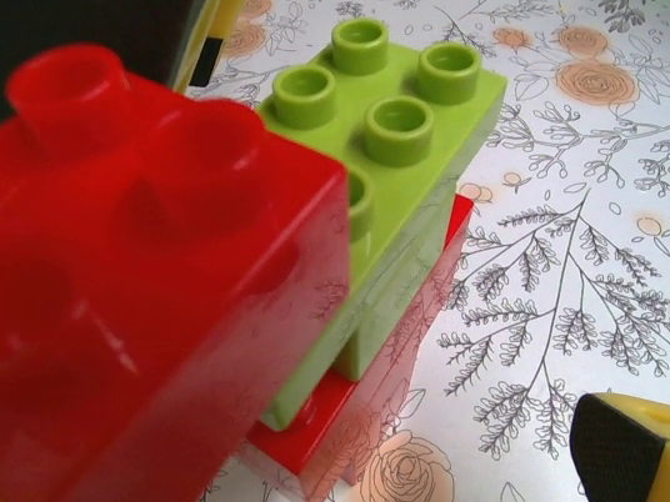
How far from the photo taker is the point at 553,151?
220 millimetres

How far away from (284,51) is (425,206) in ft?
0.782

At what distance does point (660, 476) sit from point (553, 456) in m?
0.078

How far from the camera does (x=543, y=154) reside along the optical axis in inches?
8.62

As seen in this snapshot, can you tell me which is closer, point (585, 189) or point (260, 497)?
point (260, 497)

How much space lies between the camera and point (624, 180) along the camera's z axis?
20.8 cm

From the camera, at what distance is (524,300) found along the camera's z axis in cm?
17.4

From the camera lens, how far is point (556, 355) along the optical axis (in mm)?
161

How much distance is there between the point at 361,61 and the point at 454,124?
18 mm

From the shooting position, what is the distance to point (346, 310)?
0.061m

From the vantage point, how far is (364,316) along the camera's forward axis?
69 millimetres

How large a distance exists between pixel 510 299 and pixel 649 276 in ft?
0.174

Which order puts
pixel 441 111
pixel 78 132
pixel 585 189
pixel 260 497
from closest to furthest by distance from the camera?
pixel 78 132 < pixel 441 111 < pixel 260 497 < pixel 585 189

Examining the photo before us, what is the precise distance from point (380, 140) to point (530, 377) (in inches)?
4.77

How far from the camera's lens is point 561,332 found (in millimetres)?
166

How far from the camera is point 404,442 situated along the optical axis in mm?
146

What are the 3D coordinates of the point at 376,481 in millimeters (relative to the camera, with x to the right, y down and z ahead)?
(12, 66, 140)

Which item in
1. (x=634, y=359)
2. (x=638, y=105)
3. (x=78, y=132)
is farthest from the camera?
(x=638, y=105)

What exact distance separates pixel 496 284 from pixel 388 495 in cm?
8.3

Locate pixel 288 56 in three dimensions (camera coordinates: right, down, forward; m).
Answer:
(-0.027, -0.111, 0.274)

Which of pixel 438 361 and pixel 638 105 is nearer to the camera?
pixel 438 361

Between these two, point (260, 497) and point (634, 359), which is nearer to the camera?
point (260, 497)

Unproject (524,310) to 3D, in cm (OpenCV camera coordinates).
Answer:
(6.6, 2.1, 17.2)
